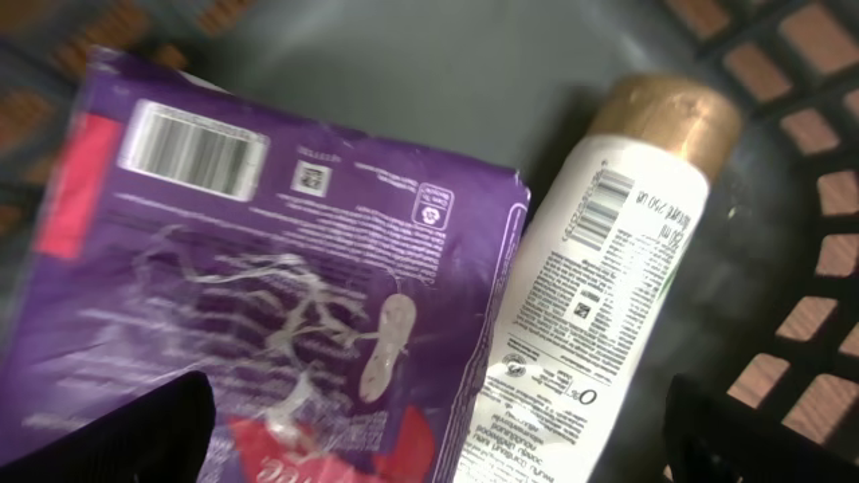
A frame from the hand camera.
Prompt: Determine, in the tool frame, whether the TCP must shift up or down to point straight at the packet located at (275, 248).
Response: up

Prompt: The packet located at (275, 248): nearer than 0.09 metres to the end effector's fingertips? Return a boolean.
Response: true

